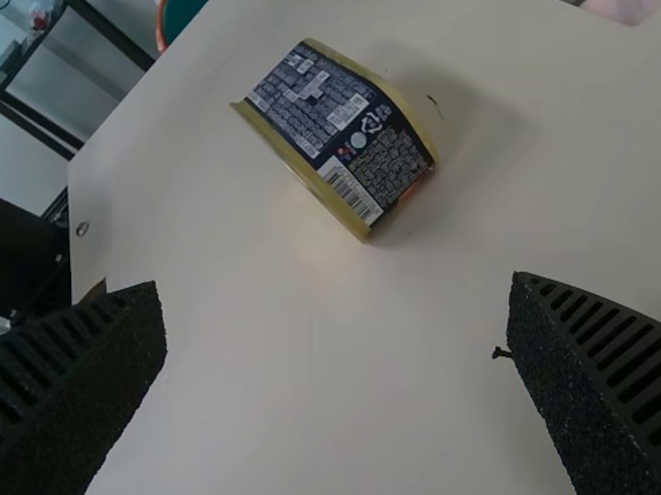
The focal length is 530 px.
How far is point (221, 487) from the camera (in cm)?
23.6
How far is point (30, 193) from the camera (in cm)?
287.2
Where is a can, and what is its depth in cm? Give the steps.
Position in the image: (339, 132)
Edge pixels: (296, 174), (389, 87)
Apparent size = √((389 - 296)² + (174 - 87)²) = 127 px
Physical size ≈ 5.0 cm
Depth = focal length · physical size / apparent size = 530 · 5.0 / 127 = 20.9 cm
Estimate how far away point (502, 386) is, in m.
0.178
